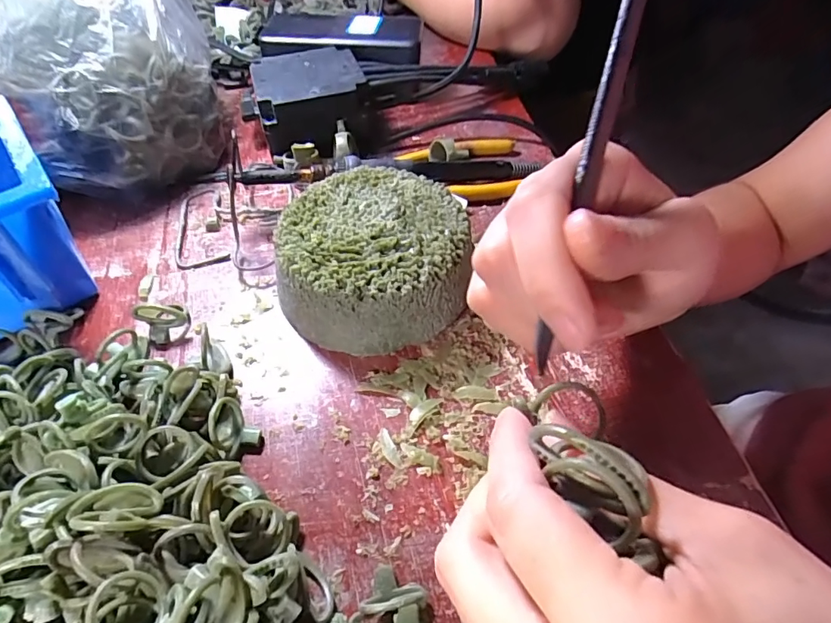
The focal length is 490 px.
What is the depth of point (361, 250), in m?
0.244
